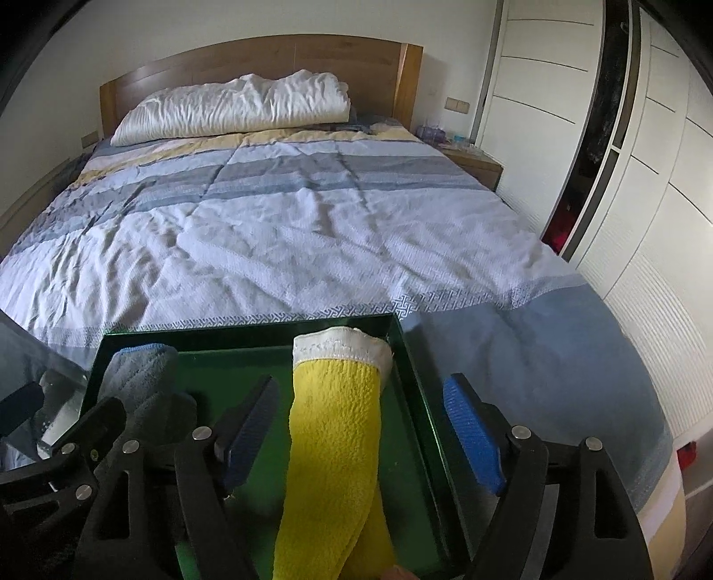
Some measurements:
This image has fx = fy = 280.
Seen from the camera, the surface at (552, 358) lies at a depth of 25.4 centimeters.
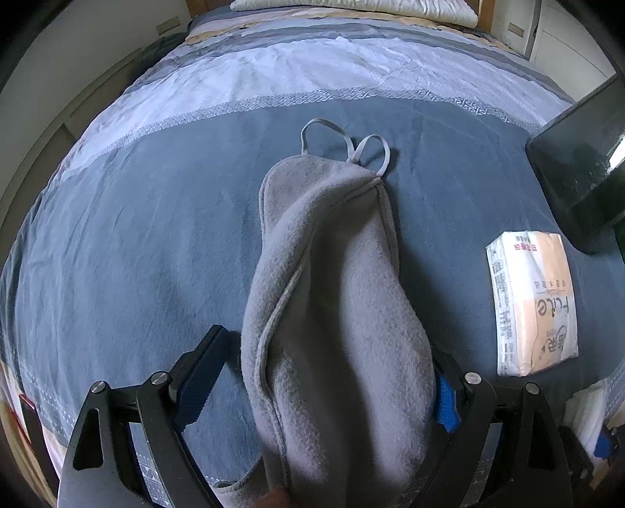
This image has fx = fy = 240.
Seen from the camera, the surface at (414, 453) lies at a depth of 6.0 centimeters.
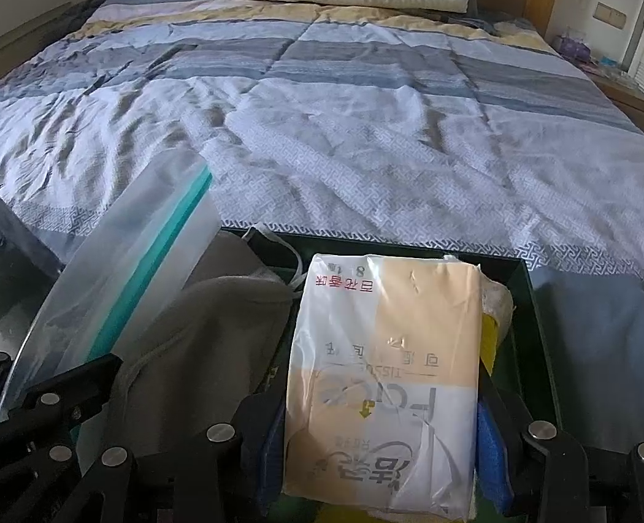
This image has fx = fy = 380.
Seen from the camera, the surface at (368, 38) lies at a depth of 69.7 centimeters.
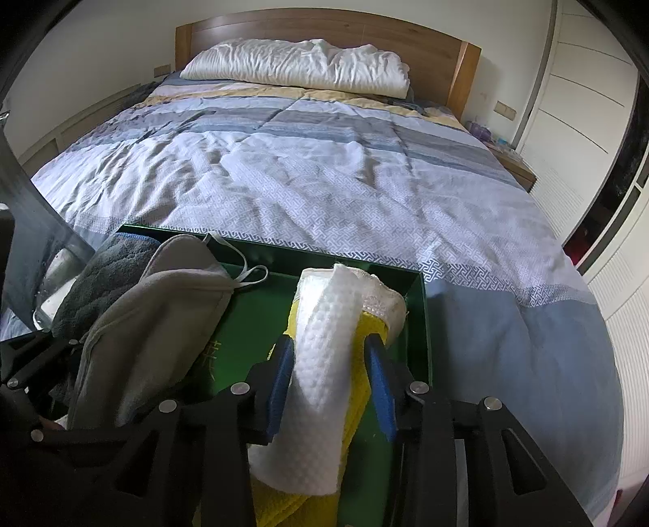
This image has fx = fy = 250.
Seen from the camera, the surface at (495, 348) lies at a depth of 18.1 centimeters.
